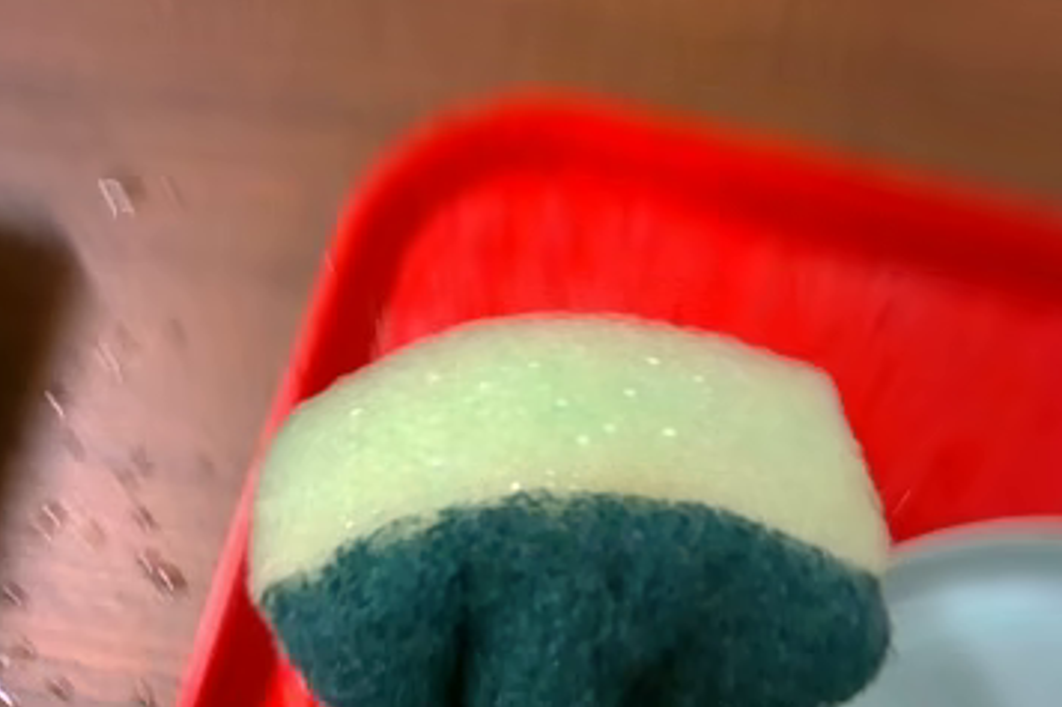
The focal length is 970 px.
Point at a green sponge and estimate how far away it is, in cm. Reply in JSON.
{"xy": [571, 529], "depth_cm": 7.2}
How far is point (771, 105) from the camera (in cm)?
25.7
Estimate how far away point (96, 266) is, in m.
0.242
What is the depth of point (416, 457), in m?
0.074
